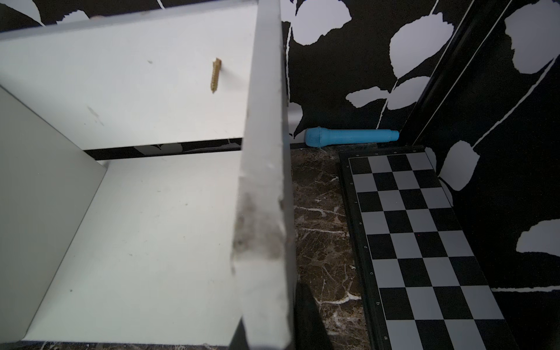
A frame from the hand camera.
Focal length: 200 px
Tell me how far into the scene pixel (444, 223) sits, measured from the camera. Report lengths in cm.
Around 34.1 centimetres.
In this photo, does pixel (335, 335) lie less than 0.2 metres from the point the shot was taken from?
no
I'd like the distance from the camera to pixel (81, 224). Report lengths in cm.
18.4 centimetres.
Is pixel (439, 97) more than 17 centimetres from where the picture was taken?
yes
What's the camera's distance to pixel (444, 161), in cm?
Pixel (444, 161) sits about 39.9 centimetres away.
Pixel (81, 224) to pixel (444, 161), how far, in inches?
Best guess: 22.6 inches.
